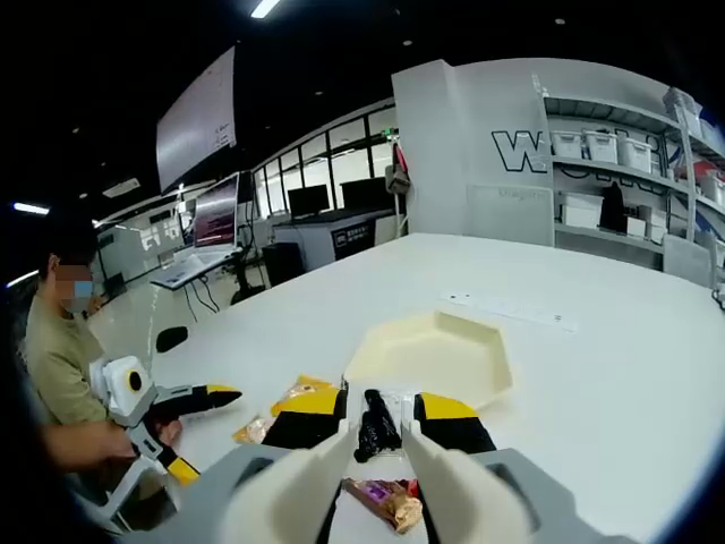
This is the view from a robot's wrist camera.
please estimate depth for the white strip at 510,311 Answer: 42.2cm
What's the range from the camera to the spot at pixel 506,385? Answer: 22.3cm
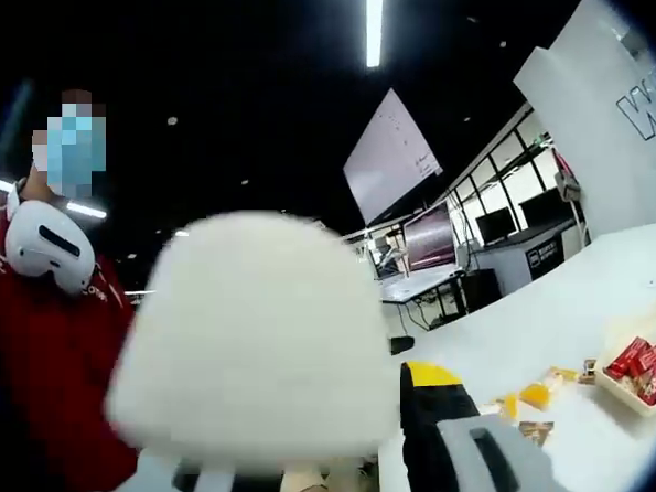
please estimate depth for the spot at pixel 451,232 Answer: 69.8cm
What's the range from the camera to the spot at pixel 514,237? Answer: 213.4cm
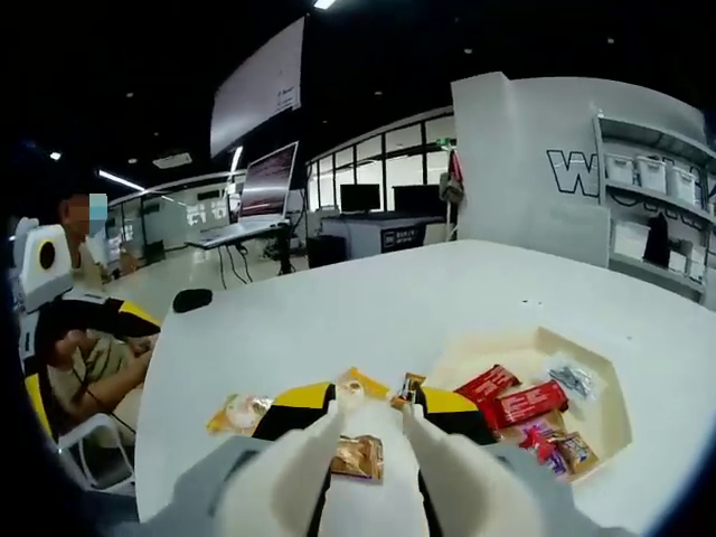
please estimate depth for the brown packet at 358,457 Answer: 13.3cm
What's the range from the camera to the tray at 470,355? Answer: 22.9cm
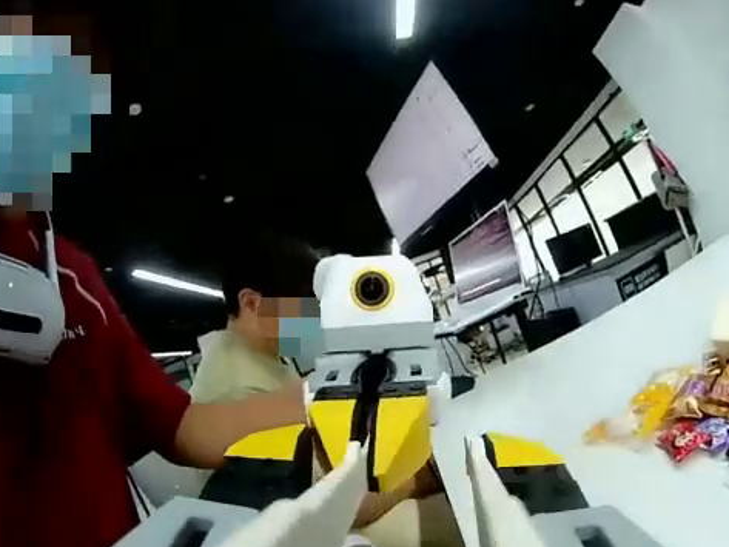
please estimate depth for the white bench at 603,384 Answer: 30.6cm
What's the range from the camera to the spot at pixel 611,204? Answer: 316.1cm
